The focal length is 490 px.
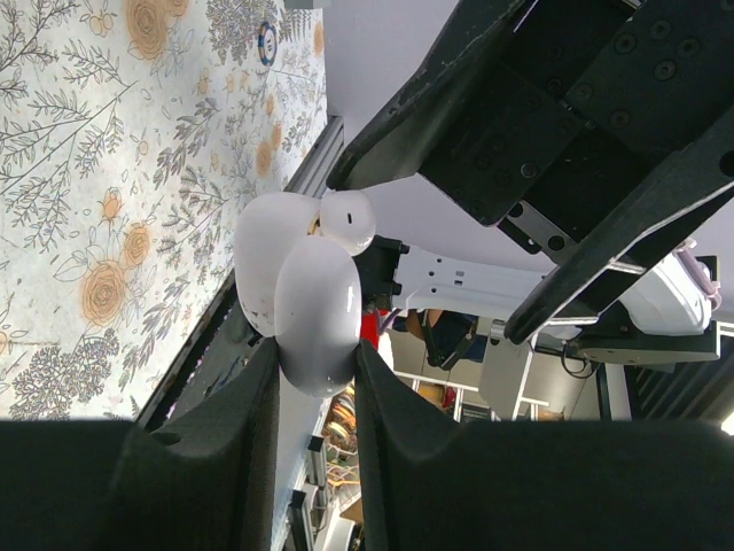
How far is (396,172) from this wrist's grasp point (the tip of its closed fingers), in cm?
6.3

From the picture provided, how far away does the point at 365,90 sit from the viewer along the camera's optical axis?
2.526 feet

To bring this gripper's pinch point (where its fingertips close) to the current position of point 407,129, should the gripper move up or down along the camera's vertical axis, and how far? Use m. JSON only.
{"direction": "up", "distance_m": 0.063}

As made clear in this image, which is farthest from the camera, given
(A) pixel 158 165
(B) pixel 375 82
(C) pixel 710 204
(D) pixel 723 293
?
(D) pixel 723 293

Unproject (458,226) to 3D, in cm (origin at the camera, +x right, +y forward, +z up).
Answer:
(16.1, 89.9, 8.7)

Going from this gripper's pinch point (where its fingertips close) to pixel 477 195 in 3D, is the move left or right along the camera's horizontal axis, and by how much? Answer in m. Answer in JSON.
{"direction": "right", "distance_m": 0.057}

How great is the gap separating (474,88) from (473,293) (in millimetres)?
373

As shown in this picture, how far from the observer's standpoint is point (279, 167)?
56.1 cm

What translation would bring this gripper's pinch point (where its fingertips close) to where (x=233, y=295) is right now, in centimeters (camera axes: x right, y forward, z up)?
(-12.2, 34.4, 0.0)

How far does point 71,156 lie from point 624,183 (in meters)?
0.264

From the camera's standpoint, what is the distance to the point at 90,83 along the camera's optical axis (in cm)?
25.9

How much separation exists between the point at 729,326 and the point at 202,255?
89.3 centimetres

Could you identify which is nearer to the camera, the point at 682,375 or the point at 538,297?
the point at 538,297

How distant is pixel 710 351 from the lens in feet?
1.442

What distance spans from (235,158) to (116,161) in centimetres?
16.6

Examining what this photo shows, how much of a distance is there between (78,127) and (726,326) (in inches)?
39.44

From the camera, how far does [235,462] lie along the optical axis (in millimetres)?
67

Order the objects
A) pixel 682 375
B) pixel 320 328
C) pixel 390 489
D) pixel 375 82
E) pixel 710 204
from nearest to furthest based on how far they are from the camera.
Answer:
pixel 390 489
pixel 320 328
pixel 710 204
pixel 375 82
pixel 682 375

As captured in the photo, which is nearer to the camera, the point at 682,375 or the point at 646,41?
the point at 646,41

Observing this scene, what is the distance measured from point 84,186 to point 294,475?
27.95 inches

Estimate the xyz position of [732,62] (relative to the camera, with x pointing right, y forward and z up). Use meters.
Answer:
(0.110, 0.158, 0.064)

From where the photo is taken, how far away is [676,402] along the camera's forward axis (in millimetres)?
3770

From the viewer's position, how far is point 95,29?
10.11 inches

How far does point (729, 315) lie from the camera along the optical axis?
895mm

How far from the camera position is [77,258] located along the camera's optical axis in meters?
0.269

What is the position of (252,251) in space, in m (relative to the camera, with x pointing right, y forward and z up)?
(-0.032, 0.137, 0.007)

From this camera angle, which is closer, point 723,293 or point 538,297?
point 538,297
